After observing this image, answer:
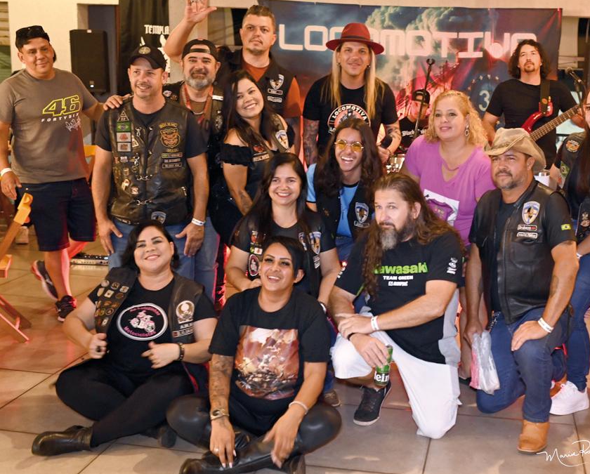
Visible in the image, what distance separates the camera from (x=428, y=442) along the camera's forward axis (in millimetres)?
3410

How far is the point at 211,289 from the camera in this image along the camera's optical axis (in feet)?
15.0

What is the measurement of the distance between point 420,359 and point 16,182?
2831mm

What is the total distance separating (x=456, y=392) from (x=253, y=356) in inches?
38.6

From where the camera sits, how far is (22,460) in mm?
3198

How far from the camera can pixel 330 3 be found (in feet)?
27.6

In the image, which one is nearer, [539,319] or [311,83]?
[539,319]

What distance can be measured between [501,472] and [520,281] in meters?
0.86

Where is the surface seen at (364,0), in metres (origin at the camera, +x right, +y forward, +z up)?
(0.82, 8.86, 2.79)

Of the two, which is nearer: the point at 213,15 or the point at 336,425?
the point at 336,425

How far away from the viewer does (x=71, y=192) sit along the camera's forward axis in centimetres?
510

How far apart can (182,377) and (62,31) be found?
7515 mm

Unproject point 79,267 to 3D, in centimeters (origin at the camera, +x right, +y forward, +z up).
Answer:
(-189, 661, -27)

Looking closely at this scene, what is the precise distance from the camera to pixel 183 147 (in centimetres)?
415

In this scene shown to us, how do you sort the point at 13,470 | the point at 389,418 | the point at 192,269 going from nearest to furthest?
the point at 13,470, the point at 389,418, the point at 192,269

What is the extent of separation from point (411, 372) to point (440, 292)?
0.40 m

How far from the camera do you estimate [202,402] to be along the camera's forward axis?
125 inches

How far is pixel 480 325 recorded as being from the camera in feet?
12.1

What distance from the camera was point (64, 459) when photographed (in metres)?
3.21

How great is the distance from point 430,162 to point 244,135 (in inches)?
40.4

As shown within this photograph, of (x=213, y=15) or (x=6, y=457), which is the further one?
(x=213, y=15)

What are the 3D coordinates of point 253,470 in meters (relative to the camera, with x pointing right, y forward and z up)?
(-0.17, 3.07, -0.95)

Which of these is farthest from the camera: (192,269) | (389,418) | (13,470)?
(192,269)
